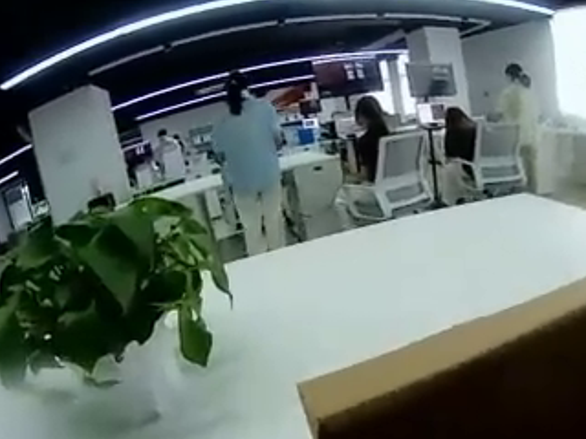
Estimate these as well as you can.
What's the range from the camera to the surface at (140, 297)? [feet] Leave out the unit.
1.3
How far off is the surface at (575, 172) from whoever took this picture? [feet] Leave out the unit.
12.2
Depth to the surface at (182, 101), please. [feet] Leave out the unit.
19.7
Seen from the camera, which is farther off, the surface at (442, 324) or the surface at (513, 185)?
surface at (513, 185)
Find how much deeper the surface at (489, 37) is than the surface at (427, 319) in this image. [feet] Leave out the unit.
15.3
Kindly provide the distance between the surface at (442, 324) and the surface at (182, 101). [feet] Leave out the unit.
20.5
